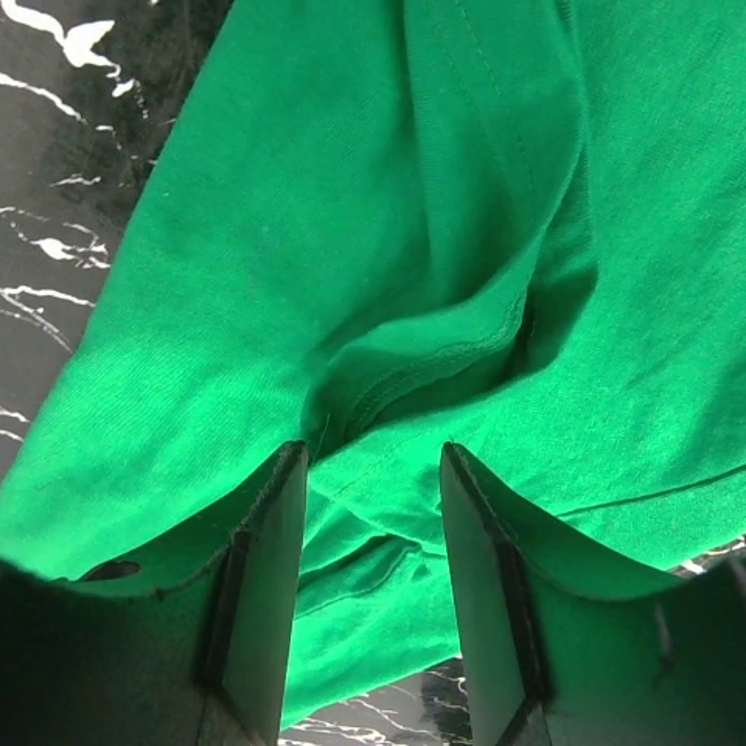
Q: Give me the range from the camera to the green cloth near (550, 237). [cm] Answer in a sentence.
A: That's 13.3 cm.
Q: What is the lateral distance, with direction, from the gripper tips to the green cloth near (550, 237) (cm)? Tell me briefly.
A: Looks like 3.9 cm right.
